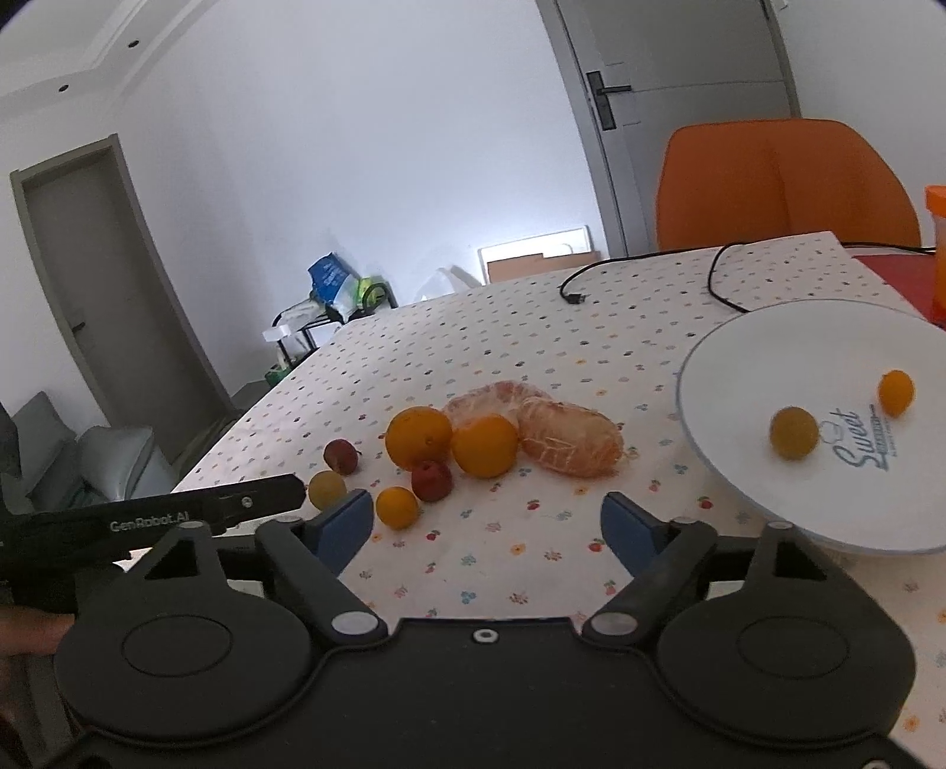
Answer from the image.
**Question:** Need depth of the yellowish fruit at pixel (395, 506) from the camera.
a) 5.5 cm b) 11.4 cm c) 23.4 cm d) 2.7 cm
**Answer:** c

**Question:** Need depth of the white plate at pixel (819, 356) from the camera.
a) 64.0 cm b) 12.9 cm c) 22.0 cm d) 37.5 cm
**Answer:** c

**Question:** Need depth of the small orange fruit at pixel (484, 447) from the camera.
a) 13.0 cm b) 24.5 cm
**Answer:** b

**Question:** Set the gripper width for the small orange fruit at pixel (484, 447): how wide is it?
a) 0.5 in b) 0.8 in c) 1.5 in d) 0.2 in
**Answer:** c

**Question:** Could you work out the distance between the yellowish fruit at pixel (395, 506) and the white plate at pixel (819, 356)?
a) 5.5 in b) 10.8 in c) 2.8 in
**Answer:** b

